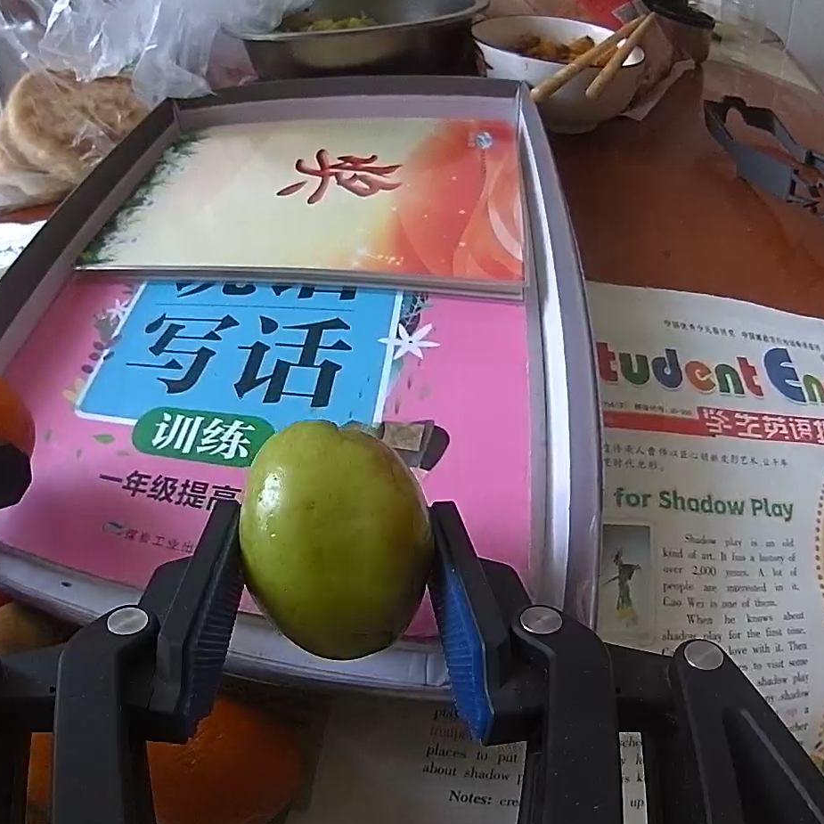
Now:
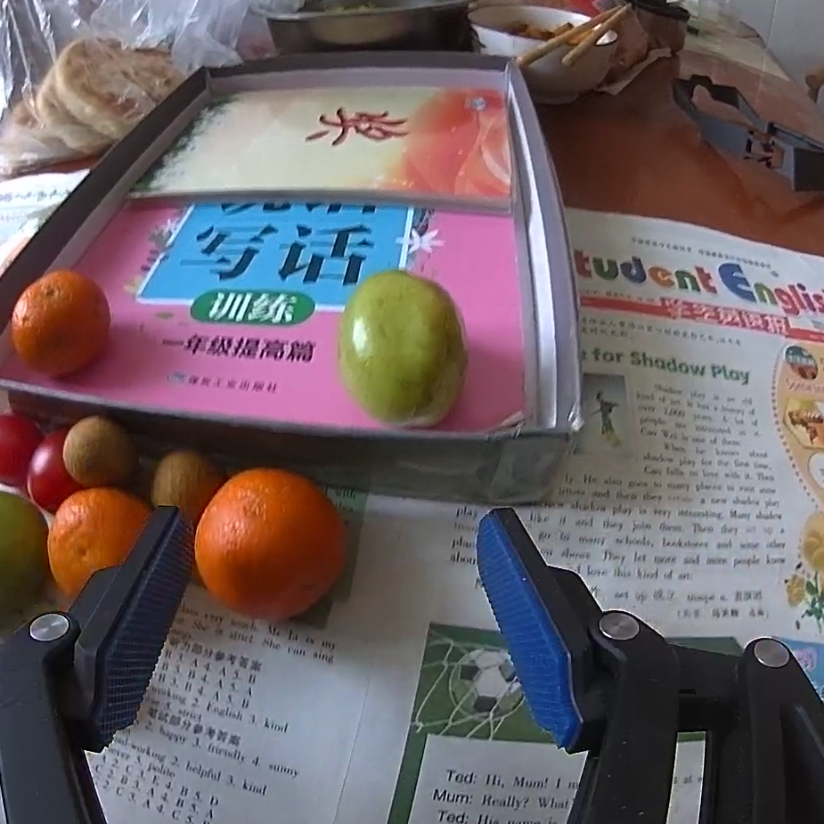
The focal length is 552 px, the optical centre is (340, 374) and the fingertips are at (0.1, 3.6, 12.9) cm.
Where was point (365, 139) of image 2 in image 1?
[348, 193]
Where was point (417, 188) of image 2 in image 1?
[407, 266]
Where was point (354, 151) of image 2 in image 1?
[334, 211]
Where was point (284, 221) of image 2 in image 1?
[246, 310]
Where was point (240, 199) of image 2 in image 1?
[198, 277]
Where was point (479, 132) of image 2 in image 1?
[485, 182]
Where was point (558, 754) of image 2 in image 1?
out of view
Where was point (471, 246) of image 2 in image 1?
[472, 348]
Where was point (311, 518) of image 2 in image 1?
[249, 758]
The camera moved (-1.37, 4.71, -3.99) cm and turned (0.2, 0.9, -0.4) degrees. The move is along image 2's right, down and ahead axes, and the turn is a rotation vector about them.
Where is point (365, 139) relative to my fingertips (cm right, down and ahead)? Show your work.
Match in image 1: (348, 193)
Lens distortion: too large to triangulate
Depth by eye ≈ 28.1 cm
Right of the camera ≈ 1.4 cm
Down from the camera ≈ -12.8 cm
Offset = (right, down, depth) - fingertips = (1.4, -12.8, 28.1) - (0.1, 3.6, 12.9) = (1.3, -16.4, 15.2) cm
If I closed now, would that point be between the fingertips? no
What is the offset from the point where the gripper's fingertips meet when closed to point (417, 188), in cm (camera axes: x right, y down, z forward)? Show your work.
Match in image 1: (407, 266)
Lens distortion: too large to triangulate
Depth by eye ≈ 24.6 cm
Right of the camera ≈ 3.6 cm
Down from the camera ≈ -8.7 cm
Offset = (right, down, depth) - fingertips = (3.6, -8.7, 24.6) - (0.1, 3.6, 12.9) = (3.5, -12.3, 11.7) cm
If I closed now, would that point be between the fingertips? no
